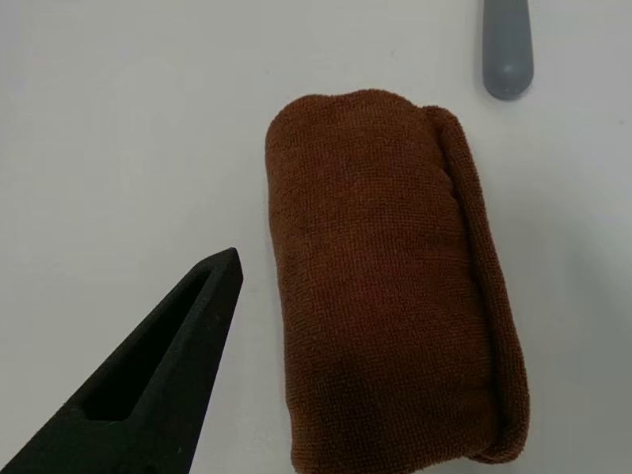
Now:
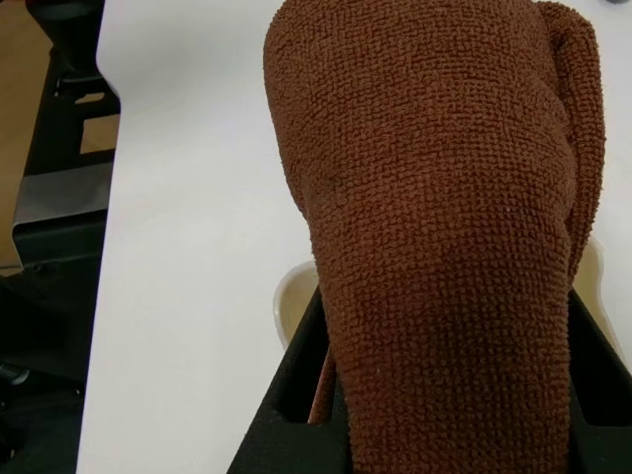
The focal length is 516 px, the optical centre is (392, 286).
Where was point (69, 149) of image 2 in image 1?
out of view
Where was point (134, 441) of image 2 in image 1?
out of view
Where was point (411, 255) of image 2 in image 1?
moved
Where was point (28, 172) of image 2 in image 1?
out of view
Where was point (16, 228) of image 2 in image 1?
out of view
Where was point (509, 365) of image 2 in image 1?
on the gripper
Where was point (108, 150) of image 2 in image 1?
out of view
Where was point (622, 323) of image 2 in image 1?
out of view
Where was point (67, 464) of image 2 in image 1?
out of view
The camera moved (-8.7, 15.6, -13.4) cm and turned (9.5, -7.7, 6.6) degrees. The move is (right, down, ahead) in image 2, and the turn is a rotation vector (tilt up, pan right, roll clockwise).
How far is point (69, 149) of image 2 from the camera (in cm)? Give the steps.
In image 1: out of view, so can't triangulate
Depth by eye: about 49.6 cm
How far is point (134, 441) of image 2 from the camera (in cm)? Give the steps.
In image 1: out of view, so can't triangulate
Depth by eye: about 26.2 cm
